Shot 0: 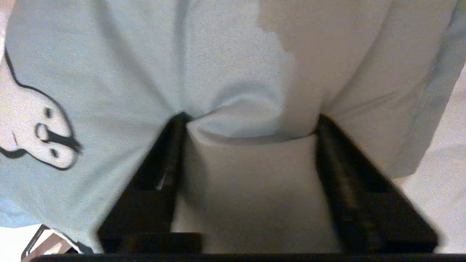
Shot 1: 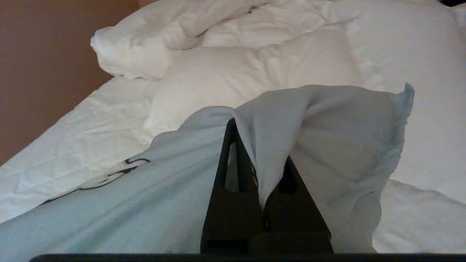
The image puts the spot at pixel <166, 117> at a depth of 84.1 centimeters.
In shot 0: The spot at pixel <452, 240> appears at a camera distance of 17.4 centimeters.
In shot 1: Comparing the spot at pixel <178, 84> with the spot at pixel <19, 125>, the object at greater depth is the spot at pixel <19, 125>.
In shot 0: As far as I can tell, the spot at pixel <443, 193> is 17.5 centimeters from the camera.
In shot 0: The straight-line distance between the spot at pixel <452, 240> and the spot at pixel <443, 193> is 3.5 centimeters.
